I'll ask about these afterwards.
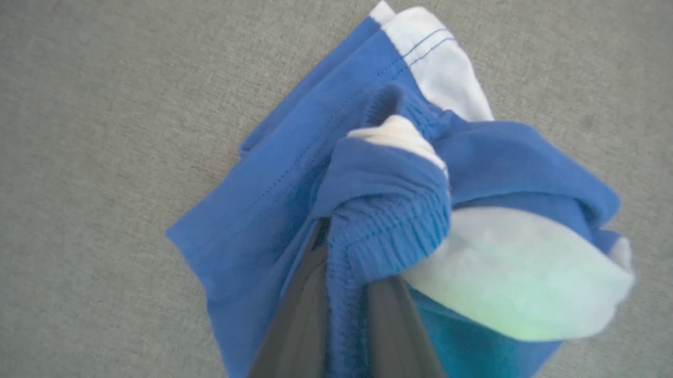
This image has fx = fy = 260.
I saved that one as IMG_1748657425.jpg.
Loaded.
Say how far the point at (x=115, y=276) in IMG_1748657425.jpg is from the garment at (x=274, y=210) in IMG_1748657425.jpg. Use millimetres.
79 millimetres

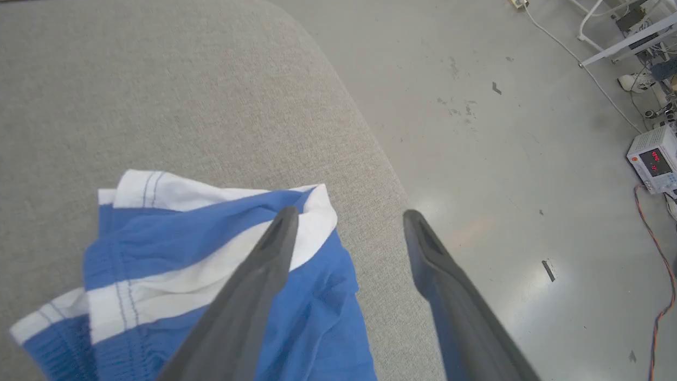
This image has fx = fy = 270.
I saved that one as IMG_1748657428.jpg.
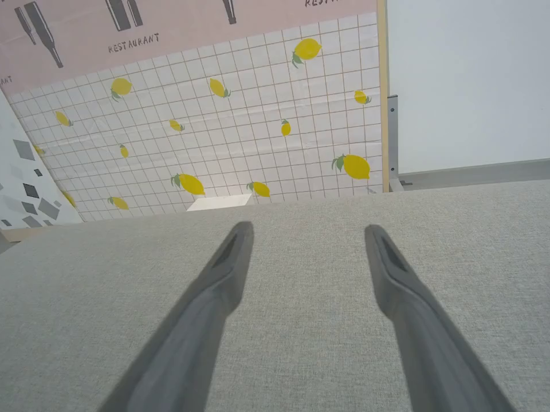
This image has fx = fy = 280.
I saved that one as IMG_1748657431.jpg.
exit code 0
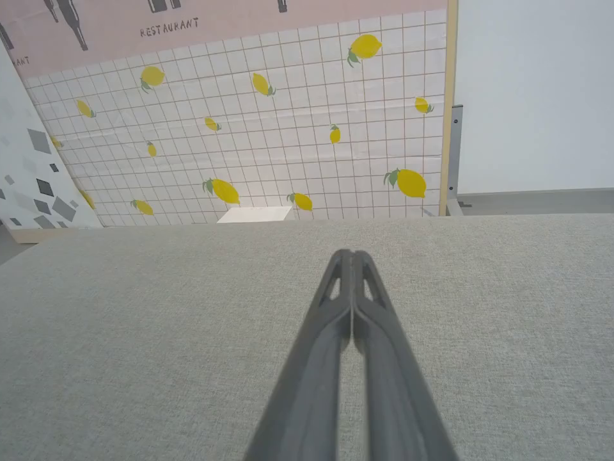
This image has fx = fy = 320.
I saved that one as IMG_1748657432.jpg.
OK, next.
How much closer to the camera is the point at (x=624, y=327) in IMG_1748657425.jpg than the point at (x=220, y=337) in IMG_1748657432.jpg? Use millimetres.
150 millimetres

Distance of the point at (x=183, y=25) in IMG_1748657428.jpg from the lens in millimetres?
230 millimetres

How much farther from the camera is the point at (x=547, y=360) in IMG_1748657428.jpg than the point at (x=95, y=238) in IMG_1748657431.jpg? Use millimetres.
203 millimetres

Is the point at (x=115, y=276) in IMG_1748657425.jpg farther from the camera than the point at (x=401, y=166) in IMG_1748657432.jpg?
no

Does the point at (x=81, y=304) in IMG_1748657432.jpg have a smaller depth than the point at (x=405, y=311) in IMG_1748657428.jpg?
no

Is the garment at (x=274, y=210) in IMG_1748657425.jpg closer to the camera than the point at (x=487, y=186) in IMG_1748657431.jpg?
yes

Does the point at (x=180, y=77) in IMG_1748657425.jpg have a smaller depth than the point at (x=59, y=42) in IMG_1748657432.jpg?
yes

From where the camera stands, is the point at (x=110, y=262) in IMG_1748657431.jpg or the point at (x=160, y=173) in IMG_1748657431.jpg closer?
the point at (x=110, y=262) in IMG_1748657431.jpg

